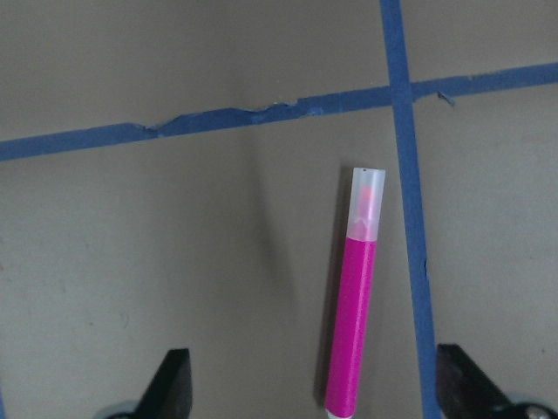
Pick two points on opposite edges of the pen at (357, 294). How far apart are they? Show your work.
Actual size: about 1.5 cm
Opposite edges: (339, 292), (369, 296)
Size in pixels = sqrt((369 - 339)^2 + (296 - 292)^2) = 30 px
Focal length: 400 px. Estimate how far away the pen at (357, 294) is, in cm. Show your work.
Depth = focal length * actual size / size in pixels = 400 * 1.5 / 30 = 20.0 cm
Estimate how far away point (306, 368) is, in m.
0.22
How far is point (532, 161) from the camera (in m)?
0.21
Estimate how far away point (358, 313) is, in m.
0.20
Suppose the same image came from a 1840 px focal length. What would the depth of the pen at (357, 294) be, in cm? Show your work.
Depth = focal length * actual size / size in pixels = 1840 * 1.5 / 30 = 92.0 cm
